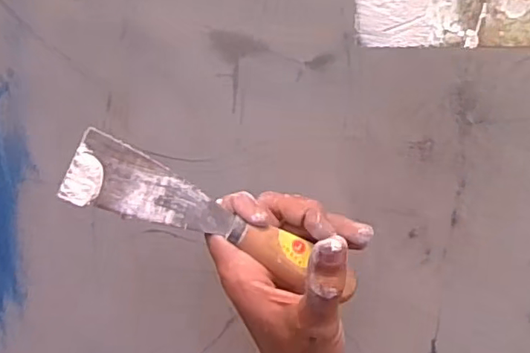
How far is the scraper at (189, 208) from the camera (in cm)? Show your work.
Edges: (71, 160), (306, 277)
Actual span: about 14.4 cm
Span in pixels = sqrt((306 - 71)^2 + (277 - 160)^2) = 263 px
Focal length: about 560 px
Depth = focal length * actual span / span in pixels = 560 * 14.4 / 263 = 30.7 cm
